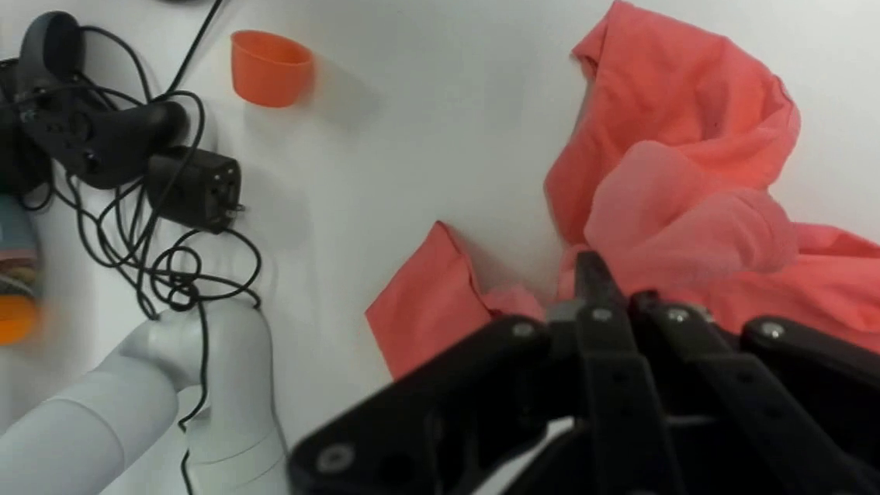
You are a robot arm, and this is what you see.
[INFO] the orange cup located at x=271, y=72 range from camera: 417 mm
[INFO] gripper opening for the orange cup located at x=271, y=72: 62 mm
